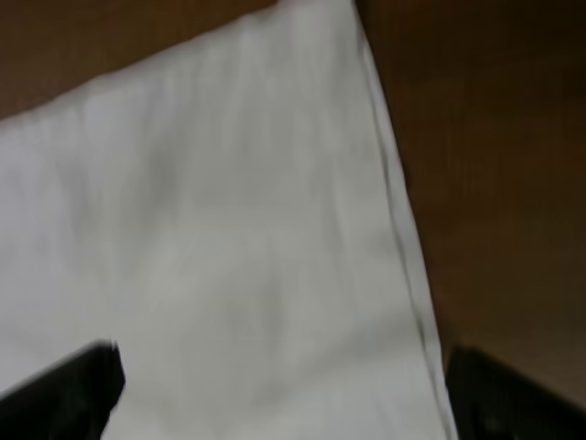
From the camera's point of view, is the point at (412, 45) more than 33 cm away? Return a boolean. false
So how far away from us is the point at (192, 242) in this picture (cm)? 21.6 cm
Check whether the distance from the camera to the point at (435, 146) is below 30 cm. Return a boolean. true
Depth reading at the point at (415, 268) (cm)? 19.6 cm
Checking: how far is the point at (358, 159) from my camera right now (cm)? 20.0 cm
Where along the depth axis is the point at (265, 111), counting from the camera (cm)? 20.7 cm
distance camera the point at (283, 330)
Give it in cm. 20.8 cm
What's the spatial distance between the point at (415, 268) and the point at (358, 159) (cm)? 6.1 cm
